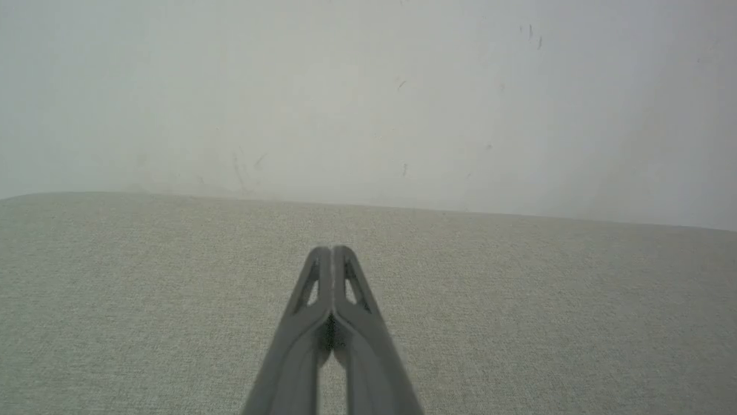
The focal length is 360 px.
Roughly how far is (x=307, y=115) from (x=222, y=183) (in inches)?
7.07

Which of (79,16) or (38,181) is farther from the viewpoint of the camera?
(38,181)

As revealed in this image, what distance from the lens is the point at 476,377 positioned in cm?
23.5

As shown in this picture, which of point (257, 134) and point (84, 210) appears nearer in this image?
point (84, 210)

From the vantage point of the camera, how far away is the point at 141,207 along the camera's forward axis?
1.258ft

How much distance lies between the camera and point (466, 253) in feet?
1.18

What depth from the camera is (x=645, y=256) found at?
40.0 centimetres

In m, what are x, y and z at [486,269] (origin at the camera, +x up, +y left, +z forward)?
(-0.056, -0.106, 0.340)

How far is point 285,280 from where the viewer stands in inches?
11.54

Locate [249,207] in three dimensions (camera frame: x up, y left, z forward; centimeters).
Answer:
(-0.1, 13.5, 40.5)

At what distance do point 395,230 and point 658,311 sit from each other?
9.25 inches

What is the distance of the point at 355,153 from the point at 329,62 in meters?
0.14

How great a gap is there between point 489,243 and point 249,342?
0.830ft

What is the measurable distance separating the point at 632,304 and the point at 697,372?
66mm

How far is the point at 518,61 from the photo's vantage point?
51.7 centimetres

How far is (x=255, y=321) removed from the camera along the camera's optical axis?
251 millimetres

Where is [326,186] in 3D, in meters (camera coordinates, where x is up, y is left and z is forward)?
(0.034, 0.070, 0.591)

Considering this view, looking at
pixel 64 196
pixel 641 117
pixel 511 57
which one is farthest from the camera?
pixel 641 117

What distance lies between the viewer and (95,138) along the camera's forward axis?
511 mm

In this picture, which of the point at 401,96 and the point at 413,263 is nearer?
the point at 413,263

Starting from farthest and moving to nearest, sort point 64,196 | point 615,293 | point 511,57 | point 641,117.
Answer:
point 641,117
point 511,57
point 64,196
point 615,293

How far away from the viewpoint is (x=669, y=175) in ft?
2.12

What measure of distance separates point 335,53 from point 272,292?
0.34m
